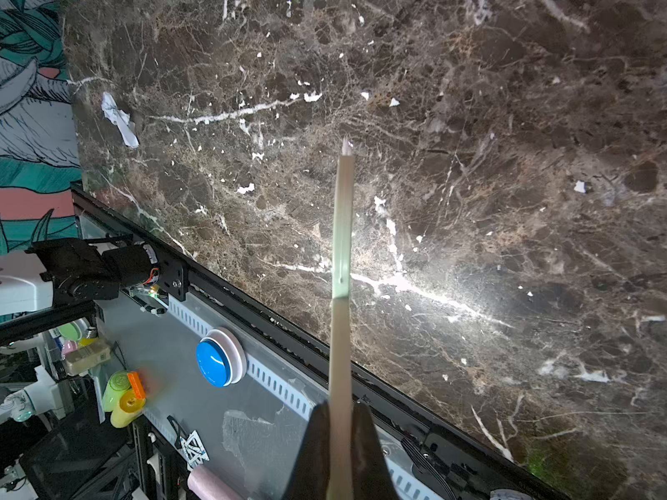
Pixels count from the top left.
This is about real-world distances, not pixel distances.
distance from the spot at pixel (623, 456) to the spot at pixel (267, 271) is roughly 370 mm
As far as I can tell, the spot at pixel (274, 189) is 333 mm from the camera.
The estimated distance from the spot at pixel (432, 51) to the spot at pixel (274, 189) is 200 mm.
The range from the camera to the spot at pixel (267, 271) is 369 mm.
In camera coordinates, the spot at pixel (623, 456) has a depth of 208 mm.
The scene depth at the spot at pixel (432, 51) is 221 mm.
